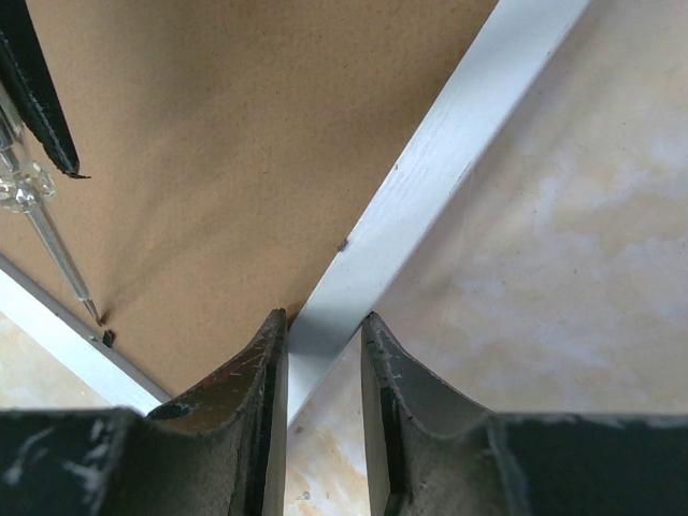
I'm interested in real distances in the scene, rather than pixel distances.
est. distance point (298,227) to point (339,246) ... 1.6 cm
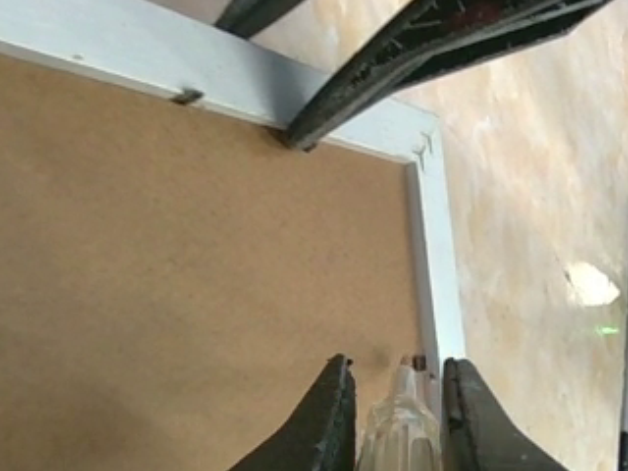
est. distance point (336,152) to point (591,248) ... 25.7 cm
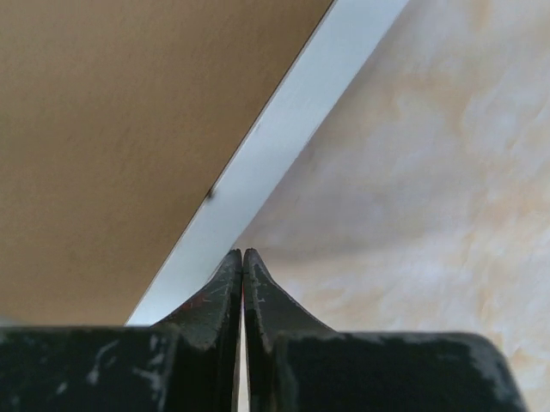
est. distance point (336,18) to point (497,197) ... 11.0 cm
